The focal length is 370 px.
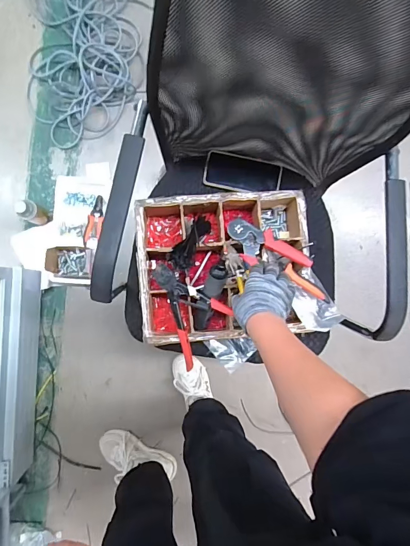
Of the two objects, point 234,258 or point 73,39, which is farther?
point 73,39

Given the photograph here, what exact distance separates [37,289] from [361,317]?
3.541 ft

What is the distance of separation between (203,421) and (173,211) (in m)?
0.506

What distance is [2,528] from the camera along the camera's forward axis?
91.8 cm

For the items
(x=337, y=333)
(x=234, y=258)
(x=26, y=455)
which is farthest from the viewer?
(x=337, y=333)

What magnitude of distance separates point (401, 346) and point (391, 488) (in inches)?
43.34

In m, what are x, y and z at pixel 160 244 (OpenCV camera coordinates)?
(-0.092, -0.059, 0.764)

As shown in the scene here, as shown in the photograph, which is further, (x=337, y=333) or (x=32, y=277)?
(x=337, y=333)

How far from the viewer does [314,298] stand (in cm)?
69.5

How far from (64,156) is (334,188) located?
897mm

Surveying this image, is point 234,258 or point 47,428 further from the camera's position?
point 47,428

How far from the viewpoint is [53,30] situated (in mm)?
1151

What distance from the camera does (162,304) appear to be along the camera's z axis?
75.2cm

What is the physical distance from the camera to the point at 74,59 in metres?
1.130

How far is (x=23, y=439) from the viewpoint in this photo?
3.390 feet

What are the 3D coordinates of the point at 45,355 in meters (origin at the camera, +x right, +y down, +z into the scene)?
(-0.500, 0.259, 1.146)

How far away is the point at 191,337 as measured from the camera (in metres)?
0.688

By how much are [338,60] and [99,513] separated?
4.422 ft

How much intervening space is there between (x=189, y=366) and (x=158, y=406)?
56.2 cm

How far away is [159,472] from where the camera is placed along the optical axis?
0.994 m

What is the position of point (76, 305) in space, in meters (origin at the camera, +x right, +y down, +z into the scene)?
(-0.404, 0.103, 1.153)

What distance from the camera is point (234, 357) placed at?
2.577 feet

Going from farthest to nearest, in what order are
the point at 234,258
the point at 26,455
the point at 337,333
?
1. the point at 337,333
2. the point at 26,455
3. the point at 234,258
